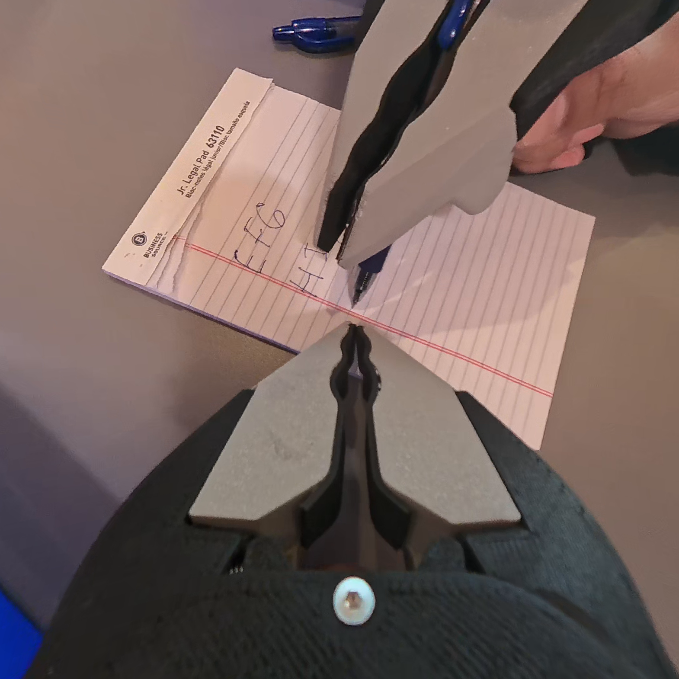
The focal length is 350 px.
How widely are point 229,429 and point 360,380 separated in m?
0.076

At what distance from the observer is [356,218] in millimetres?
115

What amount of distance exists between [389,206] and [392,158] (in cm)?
1.3

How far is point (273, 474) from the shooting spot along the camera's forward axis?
0.236ft

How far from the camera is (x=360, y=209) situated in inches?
4.47

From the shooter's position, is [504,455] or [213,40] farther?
[213,40]

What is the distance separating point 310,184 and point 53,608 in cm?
20.0

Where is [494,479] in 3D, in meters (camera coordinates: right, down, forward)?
(0.032, 0.029, 0.069)

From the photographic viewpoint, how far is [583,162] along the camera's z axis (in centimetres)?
19.5

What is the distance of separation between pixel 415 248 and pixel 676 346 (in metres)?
0.138

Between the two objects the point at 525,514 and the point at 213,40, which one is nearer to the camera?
the point at 525,514

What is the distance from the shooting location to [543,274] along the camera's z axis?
17.2cm

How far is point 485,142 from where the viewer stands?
0.317 ft

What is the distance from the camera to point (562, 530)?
5.9 centimetres

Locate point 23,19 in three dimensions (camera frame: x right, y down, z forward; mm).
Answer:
(-163, -164, 200)

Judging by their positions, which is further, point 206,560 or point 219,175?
point 219,175

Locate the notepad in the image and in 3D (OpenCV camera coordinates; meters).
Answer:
(459, 302), at (0.058, -0.017, 0.165)

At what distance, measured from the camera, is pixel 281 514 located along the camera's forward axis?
2.53 inches
